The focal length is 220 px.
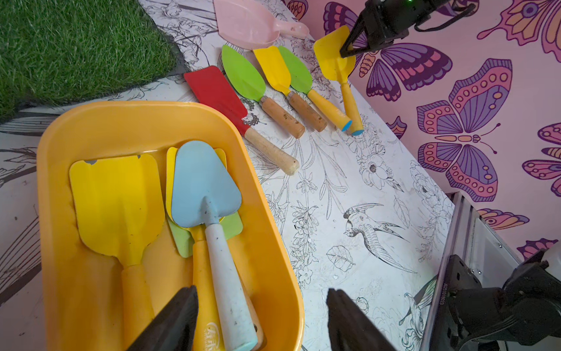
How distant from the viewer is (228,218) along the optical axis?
236 mm

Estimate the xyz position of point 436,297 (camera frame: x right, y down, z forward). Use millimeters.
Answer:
(248, 182, 370)

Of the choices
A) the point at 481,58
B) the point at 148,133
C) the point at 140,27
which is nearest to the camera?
the point at 148,133

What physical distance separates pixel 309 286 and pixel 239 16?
18.99 inches

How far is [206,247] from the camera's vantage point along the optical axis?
0.20 meters

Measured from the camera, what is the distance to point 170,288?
0.19 meters

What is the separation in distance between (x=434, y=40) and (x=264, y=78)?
1.213 ft

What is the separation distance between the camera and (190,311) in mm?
91

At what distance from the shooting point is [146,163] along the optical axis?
0.21 metres

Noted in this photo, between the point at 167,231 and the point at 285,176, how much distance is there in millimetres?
173

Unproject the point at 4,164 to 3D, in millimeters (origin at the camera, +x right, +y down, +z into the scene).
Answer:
(-243, -9, 174)

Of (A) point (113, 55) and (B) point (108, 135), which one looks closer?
(B) point (108, 135)

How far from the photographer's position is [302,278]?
0.27 metres

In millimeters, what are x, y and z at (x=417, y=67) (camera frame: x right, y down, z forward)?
(305, -227, 519)

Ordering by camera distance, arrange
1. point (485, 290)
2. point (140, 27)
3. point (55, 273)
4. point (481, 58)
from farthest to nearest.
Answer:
1. point (481, 58)
2. point (485, 290)
3. point (140, 27)
4. point (55, 273)

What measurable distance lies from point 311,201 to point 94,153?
0.27 m

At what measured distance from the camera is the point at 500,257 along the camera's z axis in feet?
1.69

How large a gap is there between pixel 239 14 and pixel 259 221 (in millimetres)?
430

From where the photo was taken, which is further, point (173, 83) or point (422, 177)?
point (422, 177)

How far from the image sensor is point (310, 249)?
292mm

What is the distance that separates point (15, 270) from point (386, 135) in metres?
0.61

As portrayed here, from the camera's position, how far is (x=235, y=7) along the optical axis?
458 mm
